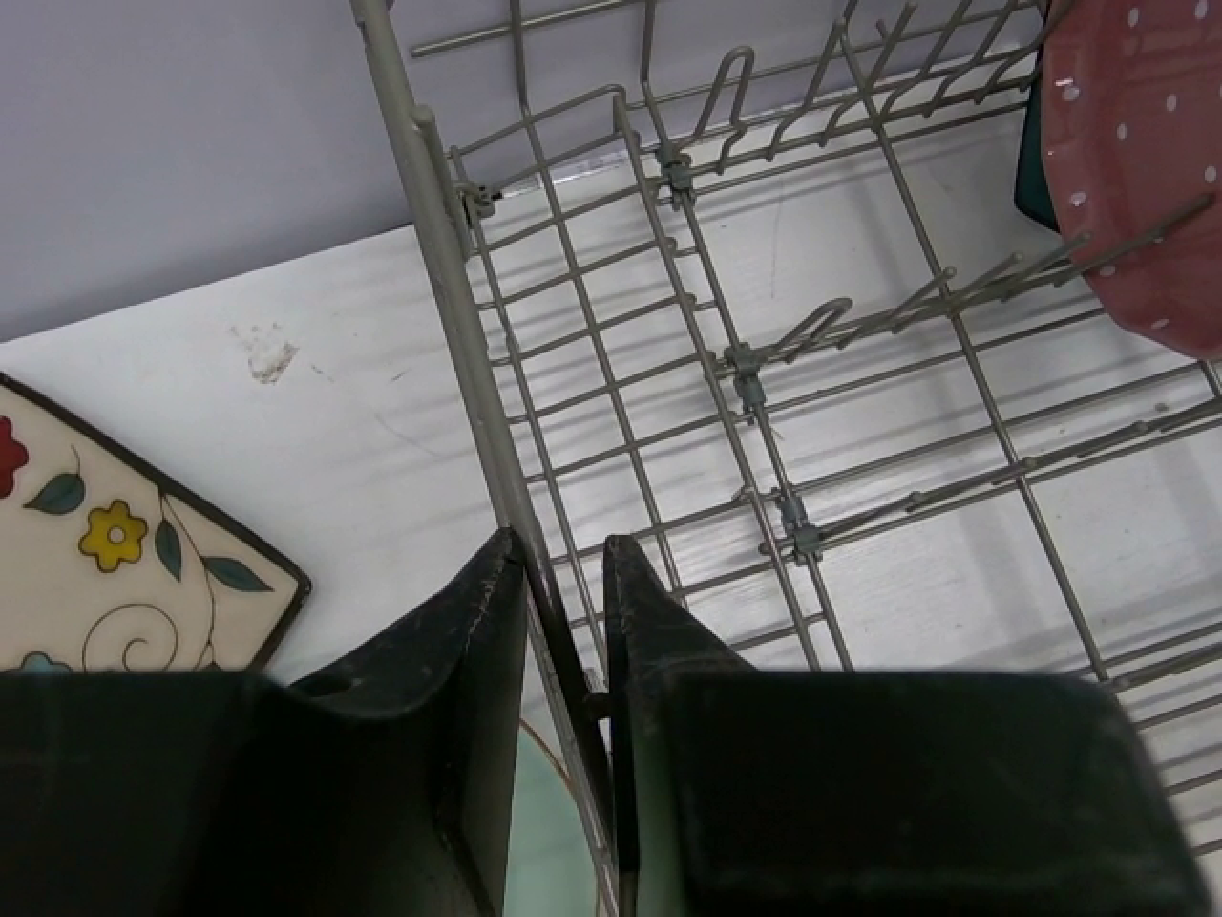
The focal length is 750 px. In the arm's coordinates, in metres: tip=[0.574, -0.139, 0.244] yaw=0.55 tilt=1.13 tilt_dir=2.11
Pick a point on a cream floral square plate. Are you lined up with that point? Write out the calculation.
Cream floral square plate: pixel (128, 574)
Where the gripper would land if it went straight down: (578, 608)
Error right in the picture ≈ -0.221 m
Error up in the picture ≈ 0.015 m
Picture right, in the arm's axes = (cos(yaw), sin(yaw)) = (cos(0.55), sin(0.55)) = (0.853, 0.523)
Picture up, in the arm's axes = (-sin(yaw), cos(yaw)) = (-0.523, 0.853)
Move = error right × picture right + error up × picture up = -0.221 × (0.853, 0.523) + 0.015 × (-0.523, 0.853) = (-0.196, -0.103) m
Target = tip + move = (0.574, -0.139) + (-0.196, -0.103) = (0.378, -0.242) m
Distance to move = √((-0.196)² + (-0.103)²) = 0.221 m
Lined up (within 0.02 m)? 0.221 ≥ 0.02, so no
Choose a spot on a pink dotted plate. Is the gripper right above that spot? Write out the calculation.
Pink dotted plate: pixel (1131, 125)
Where the gripper would land if it went straight down: (578, 608)
Error right in the picture ≈ 0.233 m
Error up in the picture ≈ 0.196 m
Picture right, in the arm's axes = (cos(yaw), sin(yaw)) = (cos(0.55), sin(0.55)) = (0.853, 0.523)
Picture up, in the arm's axes = (-sin(yaw), cos(yaw)) = (-0.523, 0.853)
Move = error right × picture right + error up × picture up = 0.233 × (0.853, 0.523) + 0.196 × (-0.523, 0.853) = (0.096, 0.289) m
Target = tip + move = (0.574, -0.139) + (0.096, 0.289) = (0.670, 0.150) m
Distance to move = √(0.096² + 0.289²) = 0.305 m
Lined up (within 0.02 m)? 0.305 ≥ 0.02, so no
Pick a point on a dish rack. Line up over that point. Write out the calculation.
Dish rack: pixel (596, 316)
Where the gripper would land if it went straight down: (578, 608)
Error right in the picture ≈ 0.008 m
Error up in the picture ≈ 0.152 m
Picture right, in the arm's axes = (cos(yaw), sin(yaw)) = (cos(0.55), sin(0.55)) = (0.853, 0.523)
Picture up, in the arm's axes = (-sin(yaw), cos(yaw)) = (-0.523, 0.853)
Move = error right × picture right + error up × picture up = 0.008 × (0.853, 0.523) + 0.152 × (-0.523, 0.853) = (-0.073, 0.134) m
Target = tip + move = (0.574, -0.139) + (-0.073, 0.134) = (0.501, -0.005) m
Distance to move = √((-0.073)² + 0.134²) = 0.153 m
Lined up before moving (within 0.02 m)? 0.153 ≥ 0.02, so no
